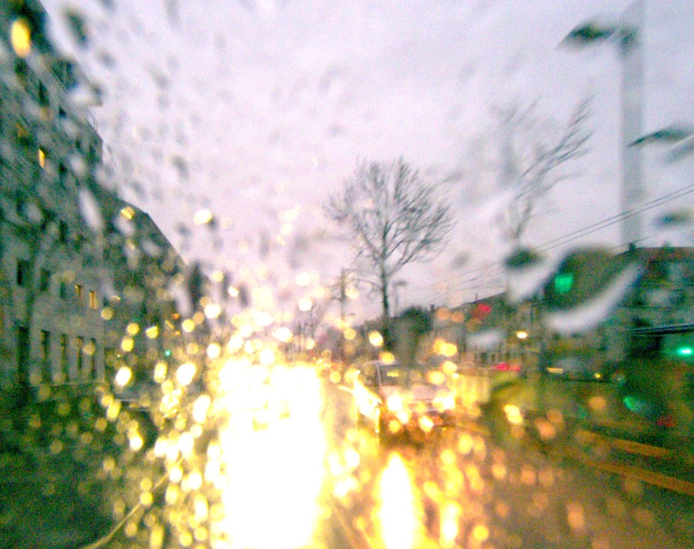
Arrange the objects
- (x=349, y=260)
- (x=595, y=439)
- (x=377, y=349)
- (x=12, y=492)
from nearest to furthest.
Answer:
(x=12, y=492) < (x=595, y=439) < (x=377, y=349) < (x=349, y=260)

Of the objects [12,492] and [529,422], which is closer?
[12,492]

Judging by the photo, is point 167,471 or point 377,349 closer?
point 167,471

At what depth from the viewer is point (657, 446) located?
7.68 meters

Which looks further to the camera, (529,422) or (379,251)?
(379,251)

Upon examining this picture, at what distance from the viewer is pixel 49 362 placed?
26.7 meters

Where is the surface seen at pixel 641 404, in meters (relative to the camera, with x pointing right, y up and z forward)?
(4.15, -1.90, 7.88)

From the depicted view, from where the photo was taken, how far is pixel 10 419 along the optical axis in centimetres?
1062

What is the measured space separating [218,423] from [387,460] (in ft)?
18.9

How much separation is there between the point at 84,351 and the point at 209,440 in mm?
25962

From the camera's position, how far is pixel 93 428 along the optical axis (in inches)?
397

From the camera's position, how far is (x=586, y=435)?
8900 millimetres

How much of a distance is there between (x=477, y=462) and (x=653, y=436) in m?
2.36

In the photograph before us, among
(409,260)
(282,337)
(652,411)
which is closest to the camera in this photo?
(652,411)

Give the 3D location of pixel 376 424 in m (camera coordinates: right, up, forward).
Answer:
(0.65, -3.38, 11.49)

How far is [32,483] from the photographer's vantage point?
630 centimetres

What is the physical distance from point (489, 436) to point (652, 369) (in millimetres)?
17391

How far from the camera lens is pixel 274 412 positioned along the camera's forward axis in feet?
49.5

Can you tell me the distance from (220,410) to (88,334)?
19.9 m

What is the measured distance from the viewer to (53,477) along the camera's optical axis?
6.64m

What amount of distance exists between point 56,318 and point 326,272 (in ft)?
52.5

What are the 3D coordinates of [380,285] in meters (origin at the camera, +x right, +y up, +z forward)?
(1.53, -0.67, 26.90)

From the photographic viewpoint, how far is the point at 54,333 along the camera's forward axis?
2732 cm
